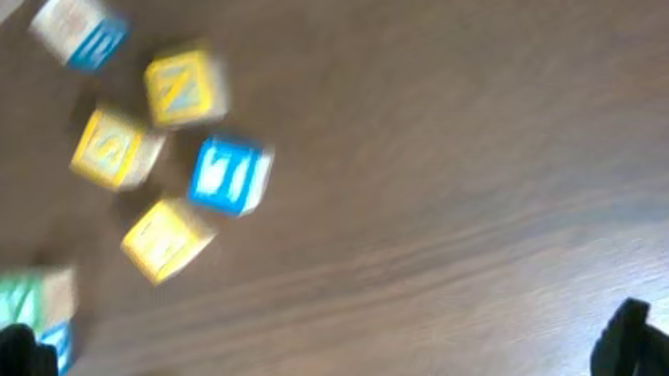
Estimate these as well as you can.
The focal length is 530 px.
(1) Say the depth of the spot at pixel <227, 21>. In centimeters, please. Number only.
Solution: 29
(2) Need depth of the spot at pixel <413, 114> from the camera. In centimeters, please. Number only.
Solution: 28
(3) Estimate the distance that separates the spot at pixel <502, 250> and the spot at pixel <404, 26>. In centimeters, please. Number only.
Solution: 13
(4) distance camera the spot at pixel <467, 26>
In centimeters, please. Number only.
Solution: 28
(5) Is the separation between the spot at pixel <588, 346> and the camera under 13 cm? Reply YES or NO.
Solution: NO
